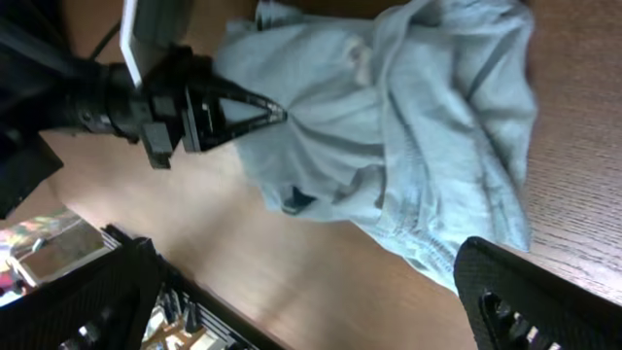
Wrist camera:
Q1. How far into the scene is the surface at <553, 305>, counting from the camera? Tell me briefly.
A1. Somewhere near 61 mm.

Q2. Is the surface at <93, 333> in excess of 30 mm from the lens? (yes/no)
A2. Yes.

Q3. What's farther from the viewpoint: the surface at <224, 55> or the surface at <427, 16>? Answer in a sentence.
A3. I think the surface at <224, 55>.

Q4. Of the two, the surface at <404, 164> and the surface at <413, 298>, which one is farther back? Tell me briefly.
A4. The surface at <413, 298>.

